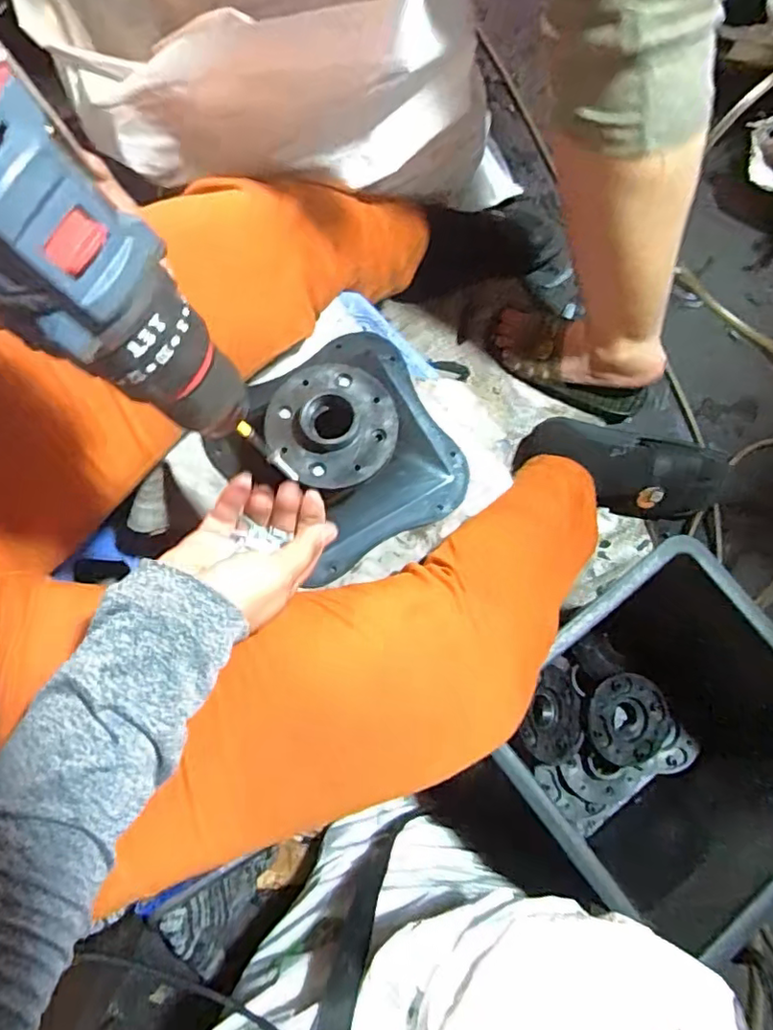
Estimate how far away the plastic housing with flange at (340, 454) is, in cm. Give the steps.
Opposite edges: (221, 475), (403, 359)
Real size ≈ 16.9 cm
Size in the image = √((403 - 221)² + (475 - 359)²) = 216 px
Focal length ≈ 590 px
Depth = focal length · real size / size in the image = 590 · 16.9 / 216 = 46.2 cm
